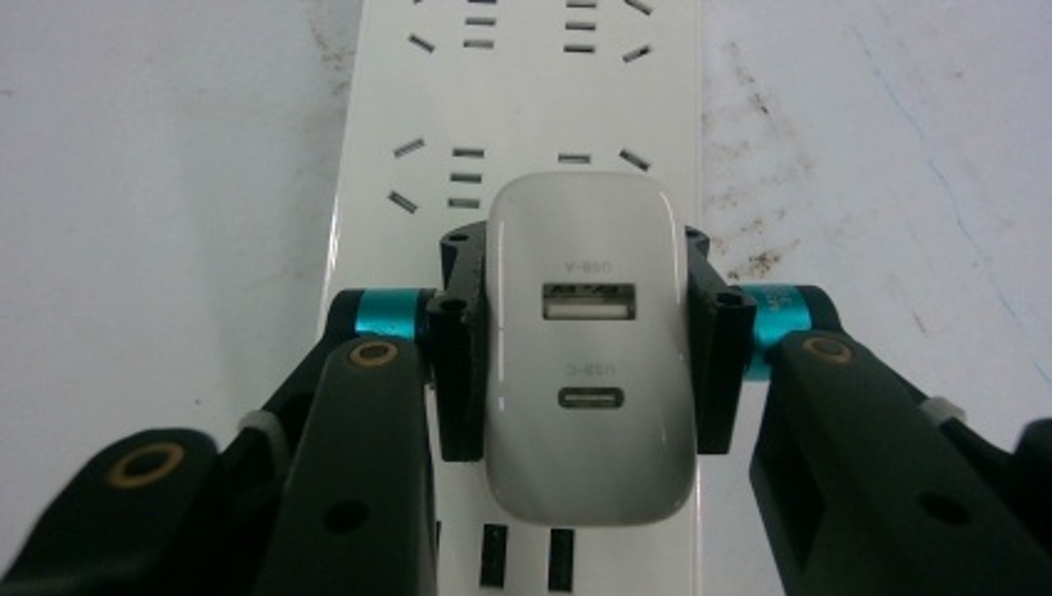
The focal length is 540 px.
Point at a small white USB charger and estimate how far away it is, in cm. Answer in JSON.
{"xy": [589, 361], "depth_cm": 9.0}
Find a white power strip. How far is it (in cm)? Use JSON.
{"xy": [522, 112], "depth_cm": 13.1}
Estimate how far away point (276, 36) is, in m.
0.169
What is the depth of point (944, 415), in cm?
7.0
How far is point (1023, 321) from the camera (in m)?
0.149
